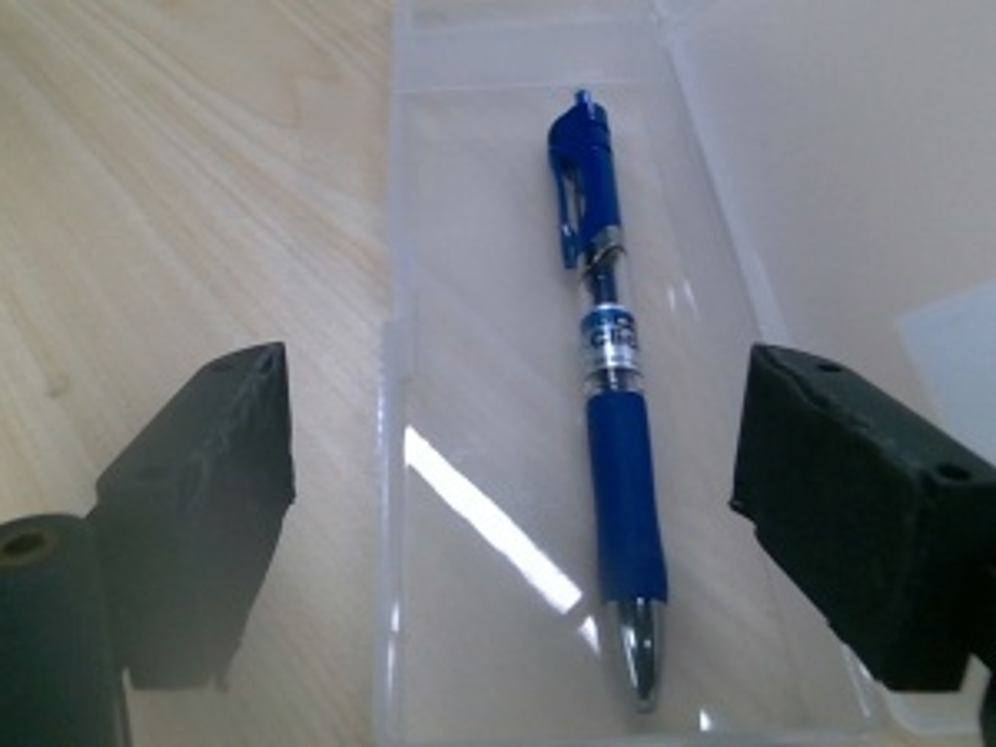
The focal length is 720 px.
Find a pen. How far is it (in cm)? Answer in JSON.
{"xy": [632, 582], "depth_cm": 11.9}
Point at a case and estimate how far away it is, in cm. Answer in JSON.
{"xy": [881, 107], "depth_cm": 16.3}
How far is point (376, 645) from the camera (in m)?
0.126
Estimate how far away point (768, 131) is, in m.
0.189
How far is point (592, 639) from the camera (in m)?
0.126
